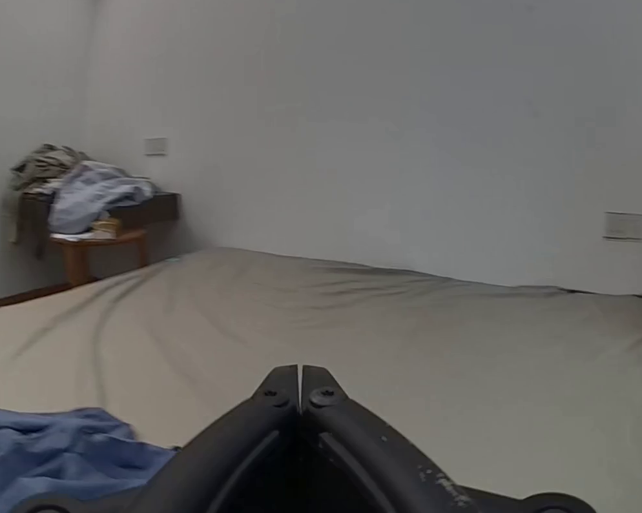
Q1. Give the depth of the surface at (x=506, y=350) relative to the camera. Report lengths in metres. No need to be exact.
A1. 0.8 m.

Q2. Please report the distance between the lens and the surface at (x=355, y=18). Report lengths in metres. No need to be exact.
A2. 1.2 m.

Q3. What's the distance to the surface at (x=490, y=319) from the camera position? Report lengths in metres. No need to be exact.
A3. 1.0 m.

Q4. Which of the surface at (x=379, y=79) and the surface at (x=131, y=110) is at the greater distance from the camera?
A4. The surface at (x=131, y=110).

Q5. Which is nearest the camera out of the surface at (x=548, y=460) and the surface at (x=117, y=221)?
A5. The surface at (x=548, y=460).

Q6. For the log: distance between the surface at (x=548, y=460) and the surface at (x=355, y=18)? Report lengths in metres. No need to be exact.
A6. 1.5 m.

